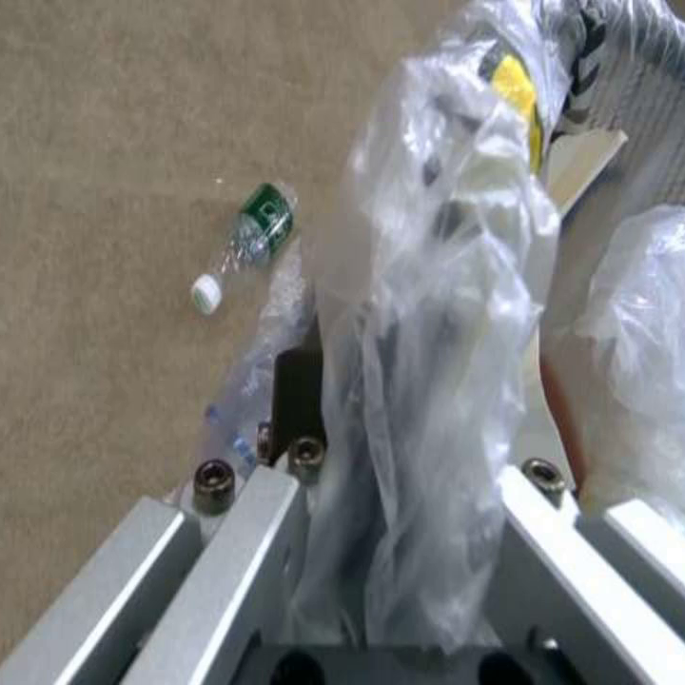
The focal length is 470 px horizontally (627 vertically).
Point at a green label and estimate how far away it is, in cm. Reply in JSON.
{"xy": [268, 207], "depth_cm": 57.3}
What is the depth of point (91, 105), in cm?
55.8
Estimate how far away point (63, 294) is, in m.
0.484
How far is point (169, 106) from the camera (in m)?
0.597
